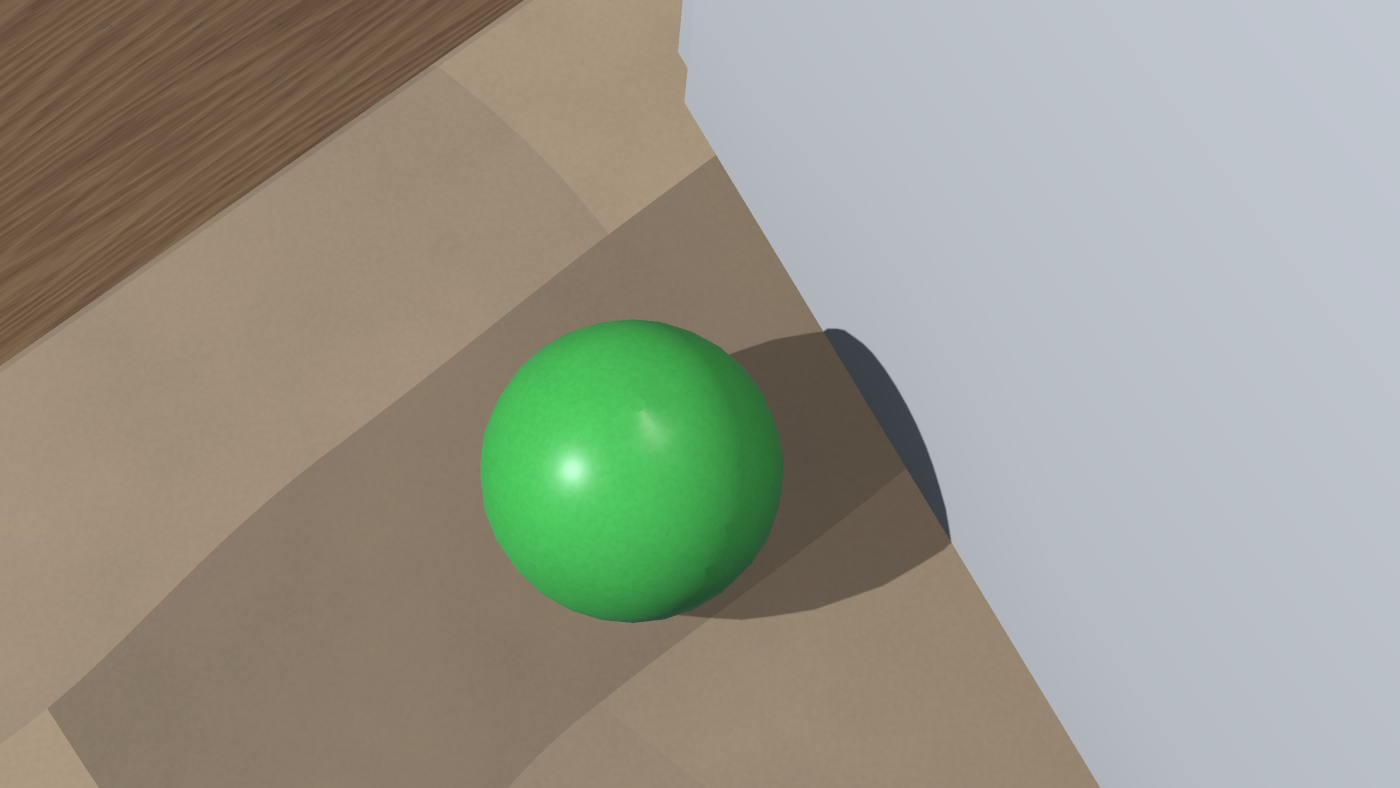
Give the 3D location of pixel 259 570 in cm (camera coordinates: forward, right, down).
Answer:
(42.8, -6.4, 2.6)

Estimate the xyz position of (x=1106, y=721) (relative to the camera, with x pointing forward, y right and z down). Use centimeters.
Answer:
(40.7, 5.6, 4.5)

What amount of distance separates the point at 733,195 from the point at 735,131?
14 mm

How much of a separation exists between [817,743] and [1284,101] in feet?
0.53

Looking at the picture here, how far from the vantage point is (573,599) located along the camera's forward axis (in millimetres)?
406

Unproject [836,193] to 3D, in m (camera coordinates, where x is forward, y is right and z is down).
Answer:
(0.419, 0.019, -0.029)

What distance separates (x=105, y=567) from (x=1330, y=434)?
0.20 metres

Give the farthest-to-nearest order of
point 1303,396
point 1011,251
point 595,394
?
point 595,394 → point 1011,251 → point 1303,396

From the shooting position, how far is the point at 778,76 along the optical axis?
1.381 ft

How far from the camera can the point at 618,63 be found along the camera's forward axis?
470 mm

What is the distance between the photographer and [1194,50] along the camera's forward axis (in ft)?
0.98

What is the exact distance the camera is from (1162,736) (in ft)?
1.28

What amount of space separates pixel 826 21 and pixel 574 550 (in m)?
0.08

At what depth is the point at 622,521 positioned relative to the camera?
39.5 centimetres

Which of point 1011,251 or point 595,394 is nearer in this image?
point 1011,251

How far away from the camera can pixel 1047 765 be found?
42.2cm

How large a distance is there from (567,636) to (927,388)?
6.4 centimetres

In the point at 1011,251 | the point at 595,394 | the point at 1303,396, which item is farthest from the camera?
the point at 595,394

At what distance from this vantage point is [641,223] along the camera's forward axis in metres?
0.46

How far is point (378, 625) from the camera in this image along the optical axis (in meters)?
0.43

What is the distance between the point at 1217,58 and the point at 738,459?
122 mm

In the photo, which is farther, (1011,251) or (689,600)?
(689,600)

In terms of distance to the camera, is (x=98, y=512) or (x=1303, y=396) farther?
(x=98, y=512)
